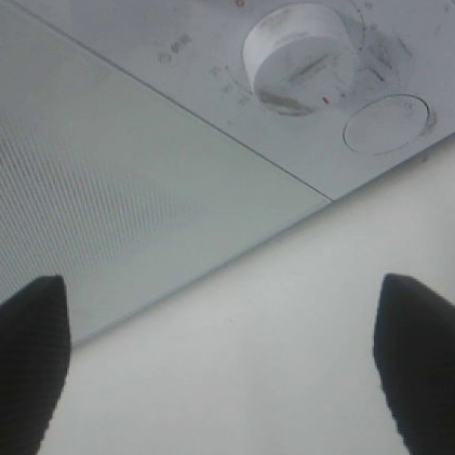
EE-frame delta to the round button at [390, 122] (cm)	7.4 right / 1.1 up / 11.7 forward
